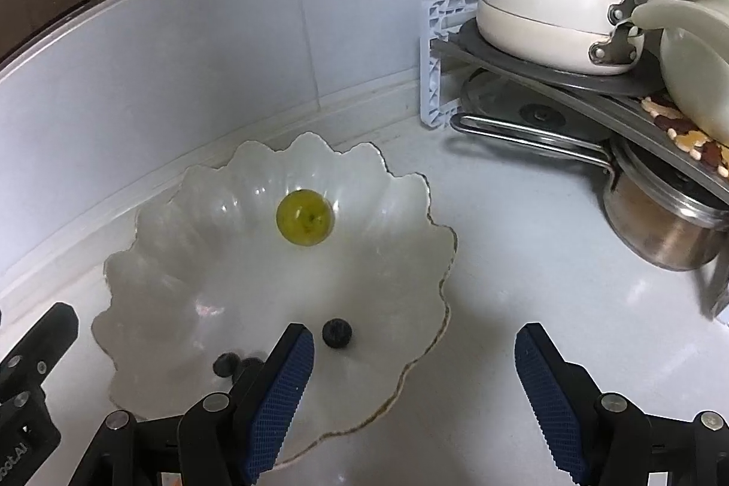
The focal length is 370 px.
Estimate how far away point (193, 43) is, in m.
0.273
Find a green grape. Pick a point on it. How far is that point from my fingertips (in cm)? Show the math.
Where the fingertips would meet: at (417, 329), depth ~ 12.9 cm
Green grape: at (304, 215), depth ~ 29.5 cm
Ahead = object depth - fingertip depth = 29.5 - 12.9 = 16.6 cm
Right of the fingertips ~ -9.2 cm
Down from the fingertips ~ -4.7 cm
Straight-line distance = sqrt(ahead**2 + right**2 + down**2) = sqrt(16.6**2 + (-9.2)**2 + (-4.7)**2) = 19.6 cm
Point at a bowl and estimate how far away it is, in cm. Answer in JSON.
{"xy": [210, 280], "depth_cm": 29.3}
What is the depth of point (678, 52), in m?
0.215
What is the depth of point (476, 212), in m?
0.358
